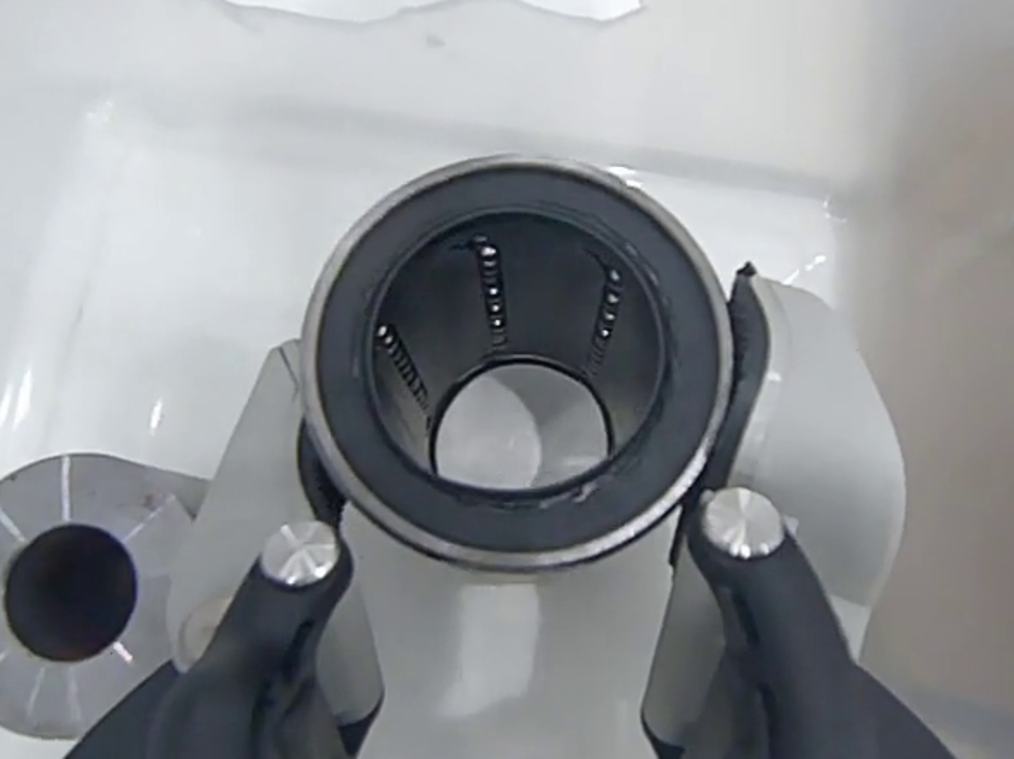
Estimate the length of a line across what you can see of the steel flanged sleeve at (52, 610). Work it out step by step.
Actual size ≈ 3.8 cm
Edge pixels: (28, 734), (84, 452)
Size in the image = sqrt((84 - 28)^2 + (734 - 452)^2) = 288 px
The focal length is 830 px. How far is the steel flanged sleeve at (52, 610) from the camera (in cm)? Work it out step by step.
Depth = focal length * actual size / size in the image = 830 * 3.8 / 288 = 11.0 cm
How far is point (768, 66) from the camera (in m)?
0.148
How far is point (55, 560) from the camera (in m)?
0.114
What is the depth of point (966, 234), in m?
0.144
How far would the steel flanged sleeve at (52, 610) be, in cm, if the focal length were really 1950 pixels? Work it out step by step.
Depth = focal length * actual size / size in the image = 1950 * 3.8 / 288 = 25.7 cm
